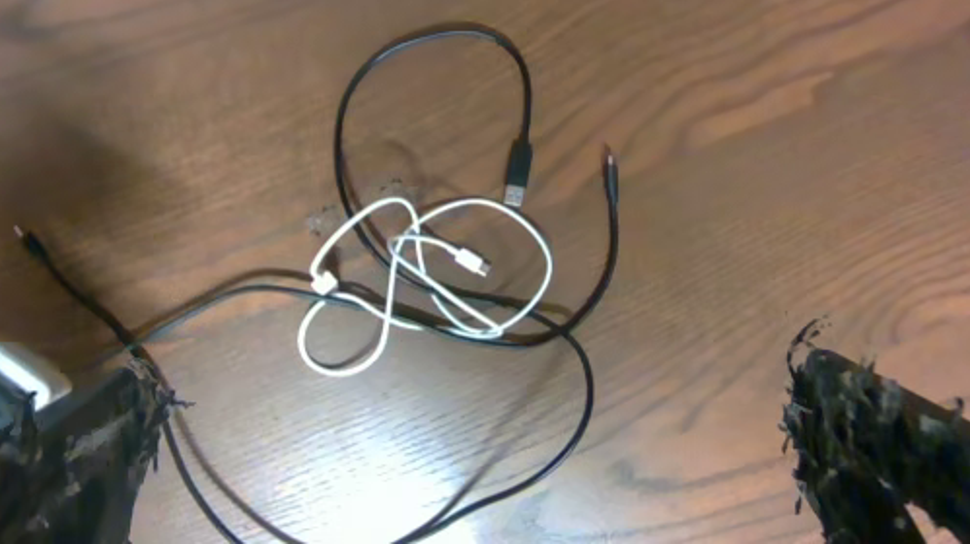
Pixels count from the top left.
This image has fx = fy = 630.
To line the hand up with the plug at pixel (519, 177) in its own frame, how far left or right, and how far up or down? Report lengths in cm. Right 4.0 cm, down 10.1 cm.
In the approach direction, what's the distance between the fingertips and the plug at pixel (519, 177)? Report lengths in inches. About 12.9 in.
